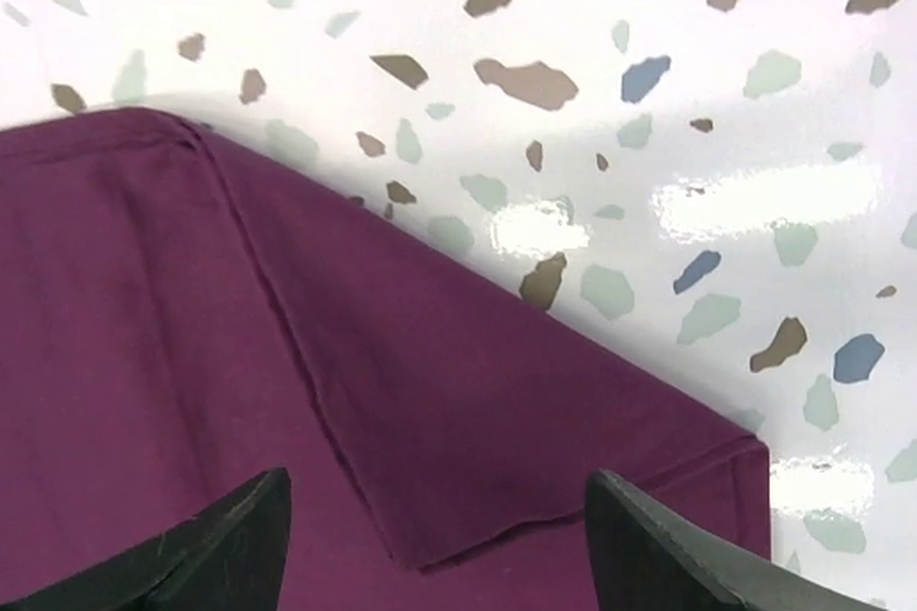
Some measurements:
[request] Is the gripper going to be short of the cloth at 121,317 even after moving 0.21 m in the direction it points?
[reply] nope
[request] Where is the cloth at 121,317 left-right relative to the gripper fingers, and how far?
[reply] 0.111 m left
